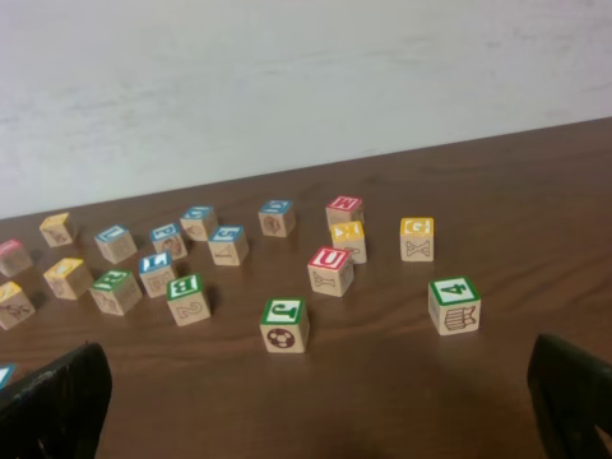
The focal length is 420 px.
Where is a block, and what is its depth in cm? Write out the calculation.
Location: (455, 304)
Opposite edges: (454, 278), (454, 333)
Size in pixels = 333 - 278 = 55 px
True size ≈ 4.1 cm
Depth = focal length * true size / size in pixels = 420 * 4.1 / 55 = 31.3 cm
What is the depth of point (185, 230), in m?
0.48
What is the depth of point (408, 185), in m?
0.53
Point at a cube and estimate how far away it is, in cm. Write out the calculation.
Location: (284, 319)
Opposite edges: (284, 298), (284, 352)
Size in pixels = 352 - 298 = 54 px
True size ≈ 4.1 cm
Depth = focal length * true size / size in pixels = 420 * 4.1 / 54 = 31.9 cm
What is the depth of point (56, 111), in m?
0.56
